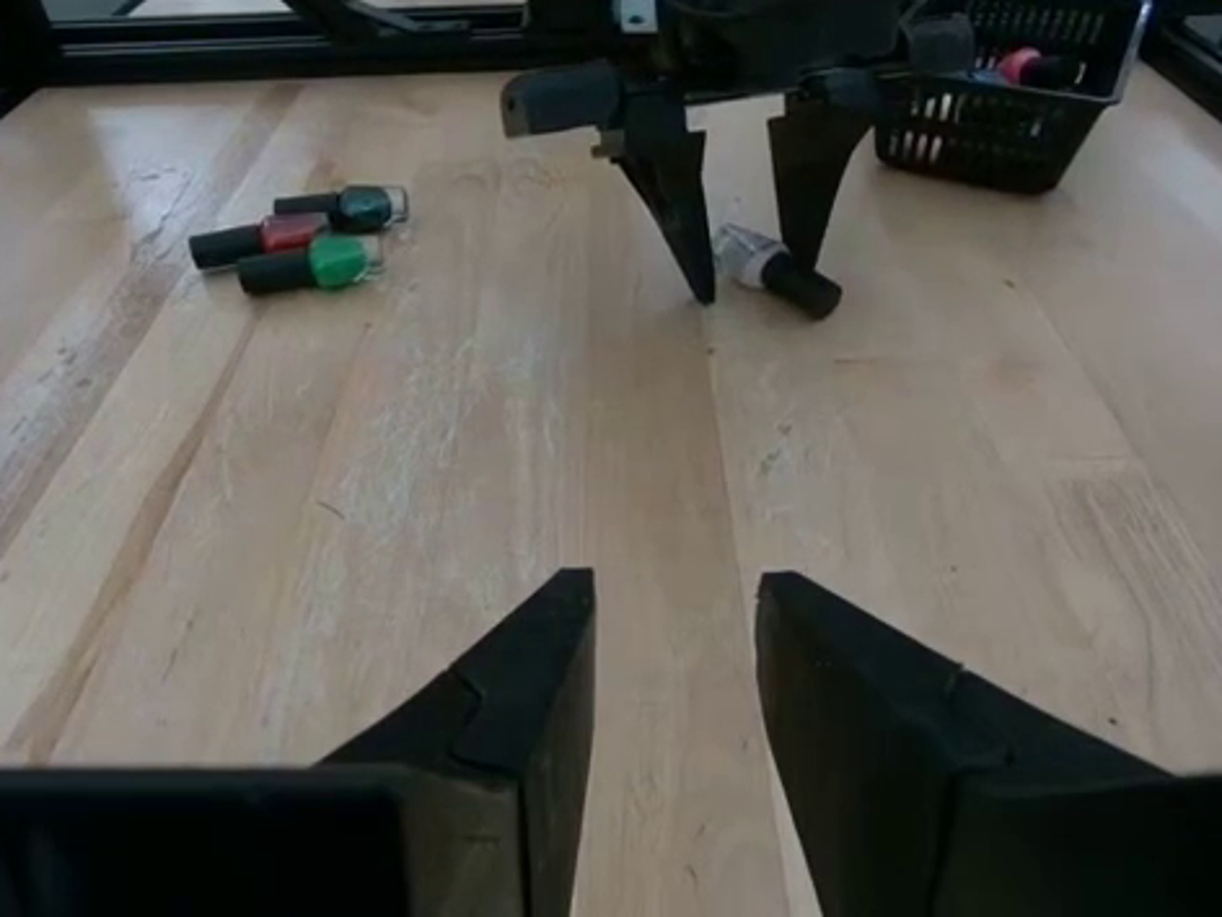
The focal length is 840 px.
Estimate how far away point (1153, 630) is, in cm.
23.2
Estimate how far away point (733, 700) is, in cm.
22.2
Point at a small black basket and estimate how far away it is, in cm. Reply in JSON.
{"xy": [990, 135], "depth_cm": 39.0}
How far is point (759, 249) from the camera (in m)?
0.358
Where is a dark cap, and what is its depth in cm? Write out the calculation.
Position in the image: (796, 281)
Edge pixels: (768, 265), (836, 308)
Span in pixels = sqrt((836 - 768)^2 + (308 - 265)^2) = 80 px
Actual span ≈ 3.3 cm
Depth = focal length * actual span / span in pixels = 840 * 3.3 / 80 = 34.6 cm
